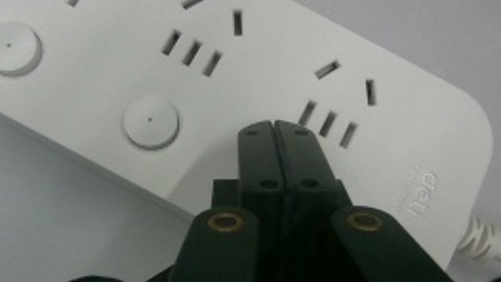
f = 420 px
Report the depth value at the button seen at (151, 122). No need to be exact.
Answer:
approx. 4 inches
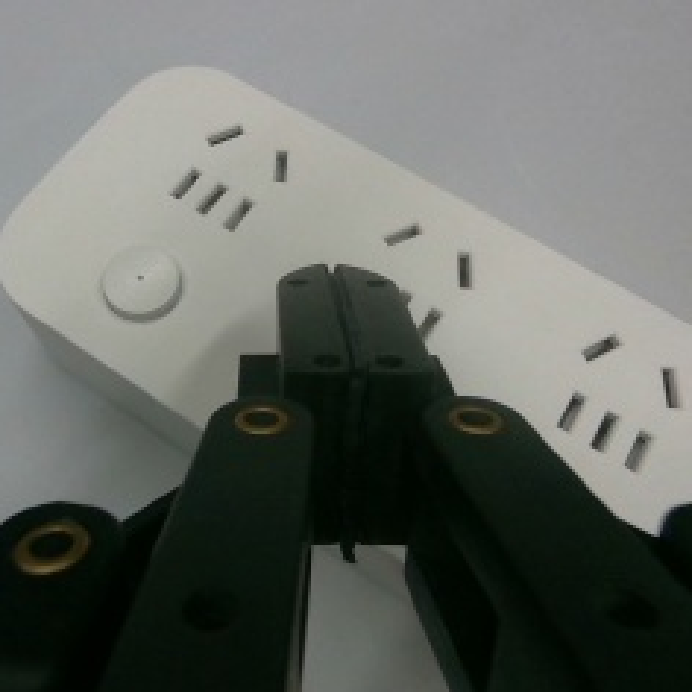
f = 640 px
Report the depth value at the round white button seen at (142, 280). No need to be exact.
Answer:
approx. 5 inches
